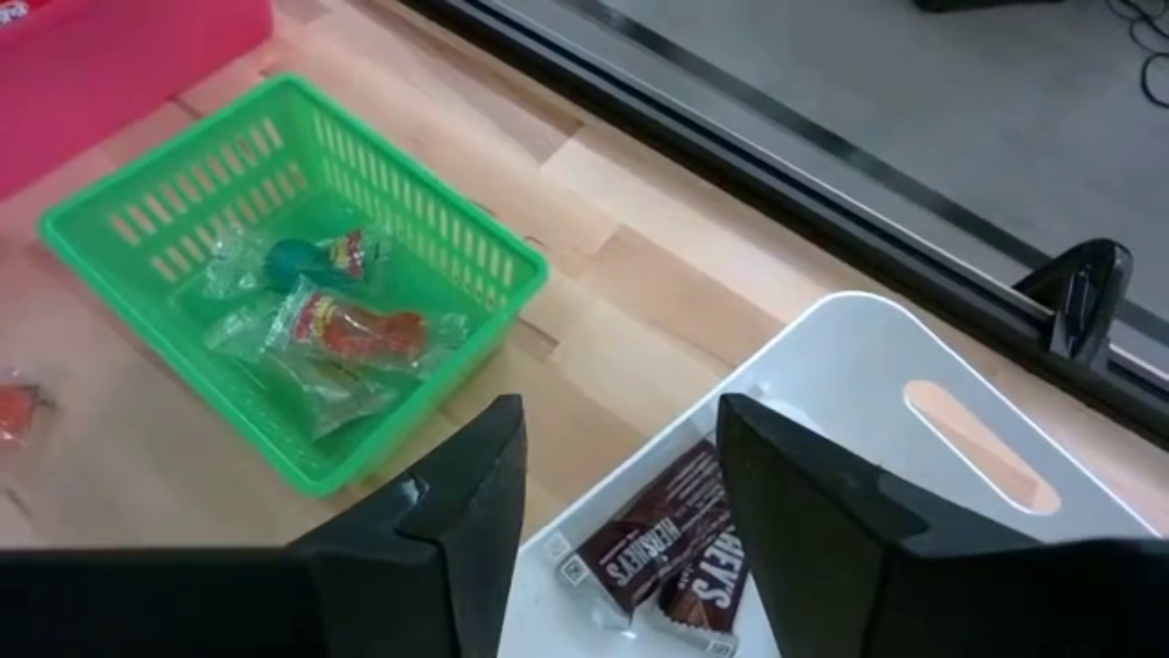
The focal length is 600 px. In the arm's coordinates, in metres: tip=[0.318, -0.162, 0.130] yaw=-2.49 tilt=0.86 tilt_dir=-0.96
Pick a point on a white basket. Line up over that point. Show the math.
White basket: pixel (855, 375)
Going straight down, the gripper lands at: (595, 539)
Error right in the picture ≈ 0.096 m
Error up in the picture ≈ 0.055 m
Picture right, in the arm's axes = (cos(yaw), sin(yaw)) = (cos(-2.49), sin(-2.49)) = (-0.795, -0.606)
Picture up, in the arm's axes = (-sin(yaw), cos(yaw)) = (0.606, -0.795)
Move = error right · picture right + error up · picture up = 0.096 · (-0.795, -0.606) + 0.055 · (0.606, -0.795) = (-0.043, -0.102) m
New position = tip + move = (0.318, -0.162) + (-0.043, -0.102) = (0.275, -0.264) m
Distance to move = √((-0.043)² + (-0.102)²) = 0.111 m
Lined up before the move (within 0.02 m)? 0.111 ≥ 0.02, so no
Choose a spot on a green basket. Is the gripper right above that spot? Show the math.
Green basket: pixel (313, 313)
Going straight down, the gripper lands at: (595, 539)
Error right in the picture ≈ -0.115 m
Error up in the picture ≈ 0.084 m
Picture right, in the arm's axes = (cos(yaw), sin(yaw)) = (cos(-2.49), sin(-2.49)) = (-0.795, -0.606)
Picture up, in the arm's axes = (-sin(yaw), cos(yaw)) = (0.606, -0.795)
Move = error right · picture right + error up · picture up = -0.115 · (-0.795, -0.606) + 0.084 · (0.606, -0.795) = (0.142, 0.003) m
New position = tip + move = (0.318, -0.162) + (0.142, 0.003) = (0.460, -0.159) m
Distance to move = √(0.142² + 0.003²) = 0.142 m
Lined up (within 0.02 m)? 0.142 ≥ 0.02, so no
